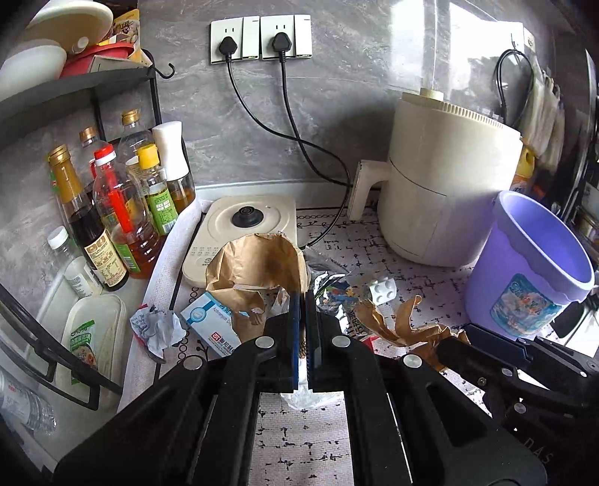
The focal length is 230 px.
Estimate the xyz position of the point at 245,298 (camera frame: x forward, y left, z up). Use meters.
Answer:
(0.134, 0.032, -0.036)

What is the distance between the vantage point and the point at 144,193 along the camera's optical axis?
1.052 ft

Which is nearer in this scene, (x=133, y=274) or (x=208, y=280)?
(x=208, y=280)

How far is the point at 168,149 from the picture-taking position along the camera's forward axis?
32.6 centimetres

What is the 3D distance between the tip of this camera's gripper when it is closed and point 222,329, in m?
0.156

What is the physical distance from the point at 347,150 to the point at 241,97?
23.2cm

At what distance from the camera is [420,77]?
333 millimetres

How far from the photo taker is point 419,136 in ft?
0.815

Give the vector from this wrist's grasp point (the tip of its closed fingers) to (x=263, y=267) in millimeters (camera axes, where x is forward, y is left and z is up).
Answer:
(18, 23, 17)

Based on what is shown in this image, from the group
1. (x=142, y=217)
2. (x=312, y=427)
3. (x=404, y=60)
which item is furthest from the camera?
(x=404, y=60)

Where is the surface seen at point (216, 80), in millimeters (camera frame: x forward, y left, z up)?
(322, 148, 286)

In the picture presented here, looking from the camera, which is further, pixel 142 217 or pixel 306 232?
pixel 306 232

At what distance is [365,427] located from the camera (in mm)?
40

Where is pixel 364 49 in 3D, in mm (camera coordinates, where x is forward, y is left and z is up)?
(302, -121, 349)

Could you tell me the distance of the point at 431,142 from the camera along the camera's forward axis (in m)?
0.235

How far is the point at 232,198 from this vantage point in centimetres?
45.5

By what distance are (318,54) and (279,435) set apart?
1.783 feet

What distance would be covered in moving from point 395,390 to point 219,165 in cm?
46.4

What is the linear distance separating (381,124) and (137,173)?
1.498ft

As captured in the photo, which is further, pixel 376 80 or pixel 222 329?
pixel 376 80

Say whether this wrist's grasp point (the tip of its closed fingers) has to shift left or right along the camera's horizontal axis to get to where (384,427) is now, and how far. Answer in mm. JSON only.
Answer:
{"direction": "right", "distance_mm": 21}

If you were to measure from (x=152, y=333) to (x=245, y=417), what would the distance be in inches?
8.90

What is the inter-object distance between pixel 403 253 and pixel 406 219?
2.41 inches

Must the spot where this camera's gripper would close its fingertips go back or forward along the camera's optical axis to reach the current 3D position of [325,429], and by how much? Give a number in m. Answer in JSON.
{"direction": "forward", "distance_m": 0.040}

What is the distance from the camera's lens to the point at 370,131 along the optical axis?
1.347 feet

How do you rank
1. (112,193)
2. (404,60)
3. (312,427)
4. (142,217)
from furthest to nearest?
(404,60)
(142,217)
(112,193)
(312,427)

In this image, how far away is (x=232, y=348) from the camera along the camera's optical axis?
22.1 cm
